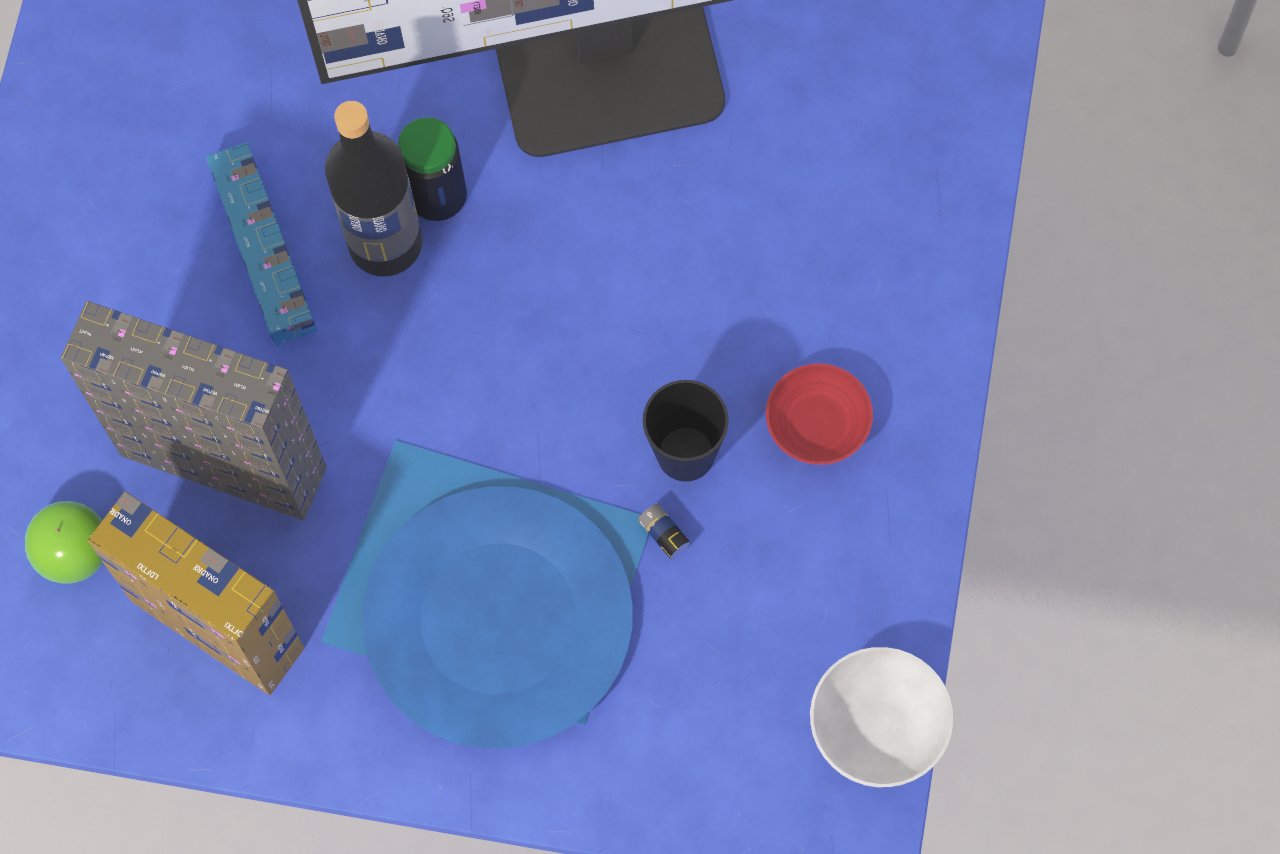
what is distance of the cup @ (685, 428) to the camera
(a) 40 feet (b) 19 feet (c) 9 feet (d) 4 feet
(c)
Checking: how far is the battery @ (664, 531) from my camera right now?
(a) 9 feet (b) 18 feet (c) 37 feet (d) 75 feet
(a)
Depth of the box @ (261, 244) from the viewer?
(a) 15 feet (b) 9 feet (c) 25 feet
(b)
